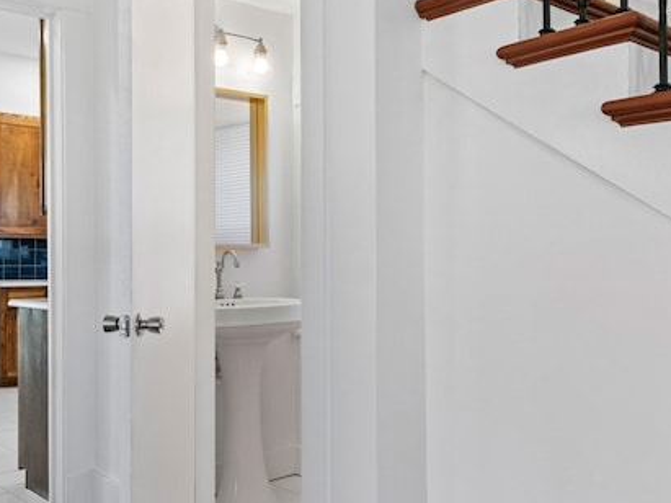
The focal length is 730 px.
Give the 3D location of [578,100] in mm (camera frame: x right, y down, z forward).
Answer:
(516, -323, 1629)

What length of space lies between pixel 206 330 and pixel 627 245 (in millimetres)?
1462

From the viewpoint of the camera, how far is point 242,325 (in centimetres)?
292

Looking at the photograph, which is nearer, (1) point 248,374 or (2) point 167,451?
(2) point 167,451

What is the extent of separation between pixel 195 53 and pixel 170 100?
36cm

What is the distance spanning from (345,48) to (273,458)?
2.23 m

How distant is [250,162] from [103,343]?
134 centimetres

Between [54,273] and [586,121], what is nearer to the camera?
[586,121]

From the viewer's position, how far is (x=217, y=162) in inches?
152

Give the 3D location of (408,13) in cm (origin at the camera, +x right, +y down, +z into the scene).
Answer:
(18, -61, 190)

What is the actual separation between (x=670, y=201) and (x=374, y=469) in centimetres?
89

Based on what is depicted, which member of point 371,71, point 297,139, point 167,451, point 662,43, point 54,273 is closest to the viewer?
point 662,43

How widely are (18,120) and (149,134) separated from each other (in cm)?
465

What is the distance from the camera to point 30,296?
5.80 meters

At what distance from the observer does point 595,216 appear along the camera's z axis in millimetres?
1653

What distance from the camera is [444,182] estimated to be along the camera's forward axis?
75.2 inches

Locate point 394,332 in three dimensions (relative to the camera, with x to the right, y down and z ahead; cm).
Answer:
(14, 20, 185)

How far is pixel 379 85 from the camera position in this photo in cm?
182

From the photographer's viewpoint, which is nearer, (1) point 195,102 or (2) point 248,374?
(1) point 195,102

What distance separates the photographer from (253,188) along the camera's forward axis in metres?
3.82

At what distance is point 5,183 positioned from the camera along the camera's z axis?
19.7 ft

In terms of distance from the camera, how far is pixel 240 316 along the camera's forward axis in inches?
114

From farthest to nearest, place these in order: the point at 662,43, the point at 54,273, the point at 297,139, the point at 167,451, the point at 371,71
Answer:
the point at 297,139 → the point at 54,273 → the point at 167,451 → the point at 371,71 → the point at 662,43
